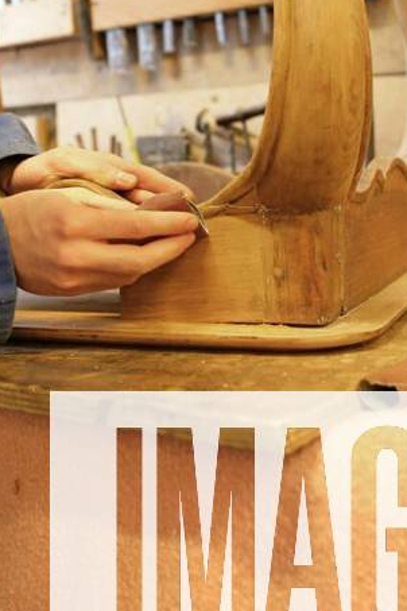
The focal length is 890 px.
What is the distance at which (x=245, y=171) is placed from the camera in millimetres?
791

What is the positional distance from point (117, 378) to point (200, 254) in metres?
0.18

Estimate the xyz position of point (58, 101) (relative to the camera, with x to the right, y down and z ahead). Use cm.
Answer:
(-35, -49, 209)

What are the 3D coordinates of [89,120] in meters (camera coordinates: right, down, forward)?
(-0.26, -0.43, 2.02)

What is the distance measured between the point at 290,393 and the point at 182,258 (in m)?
0.23

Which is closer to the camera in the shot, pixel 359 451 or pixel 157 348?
pixel 359 451

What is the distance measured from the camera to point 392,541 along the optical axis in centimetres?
53

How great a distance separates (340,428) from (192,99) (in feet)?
4.47

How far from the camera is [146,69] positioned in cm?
192

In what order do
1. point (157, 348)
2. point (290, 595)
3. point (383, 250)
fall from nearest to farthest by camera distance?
point (290, 595) → point (157, 348) → point (383, 250)

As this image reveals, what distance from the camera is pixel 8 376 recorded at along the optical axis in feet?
2.26

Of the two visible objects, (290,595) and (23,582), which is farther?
(23,582)

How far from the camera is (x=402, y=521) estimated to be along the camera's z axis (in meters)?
0.54

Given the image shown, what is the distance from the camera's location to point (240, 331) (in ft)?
2.61

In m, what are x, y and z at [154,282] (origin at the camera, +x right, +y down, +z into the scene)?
(-0.05, -0.02, 0.83)

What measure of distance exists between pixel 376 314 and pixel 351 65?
23 centimetres

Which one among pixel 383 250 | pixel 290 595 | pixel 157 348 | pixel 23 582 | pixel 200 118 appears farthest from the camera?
pixel 200 118

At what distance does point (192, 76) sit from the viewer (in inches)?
73.1

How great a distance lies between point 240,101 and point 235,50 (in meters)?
0.11

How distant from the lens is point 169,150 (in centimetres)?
182

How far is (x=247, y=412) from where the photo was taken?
0.59 metres

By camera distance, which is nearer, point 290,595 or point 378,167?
point 290,595

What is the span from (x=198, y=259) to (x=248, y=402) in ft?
0.77
